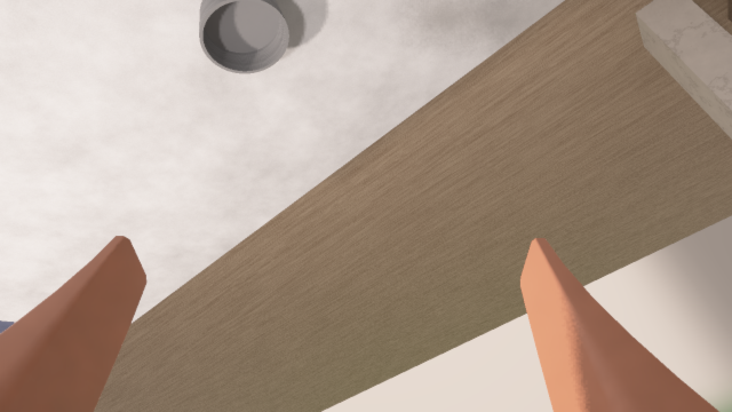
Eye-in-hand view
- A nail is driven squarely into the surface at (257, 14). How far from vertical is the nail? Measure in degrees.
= 0
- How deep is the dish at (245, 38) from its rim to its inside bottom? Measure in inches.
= 0.8
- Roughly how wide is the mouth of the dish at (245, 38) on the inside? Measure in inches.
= 2.4
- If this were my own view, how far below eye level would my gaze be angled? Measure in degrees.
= 32
